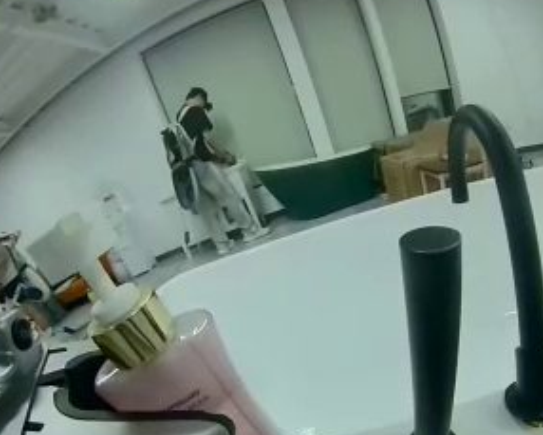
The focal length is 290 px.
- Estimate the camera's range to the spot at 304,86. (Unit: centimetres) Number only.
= 338.7
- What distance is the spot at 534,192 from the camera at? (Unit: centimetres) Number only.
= 71.0
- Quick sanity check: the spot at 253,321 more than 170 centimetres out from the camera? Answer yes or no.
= no
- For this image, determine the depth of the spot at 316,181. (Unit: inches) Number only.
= 118.5
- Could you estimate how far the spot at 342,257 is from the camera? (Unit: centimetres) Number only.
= 82.8
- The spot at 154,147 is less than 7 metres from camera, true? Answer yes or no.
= yes
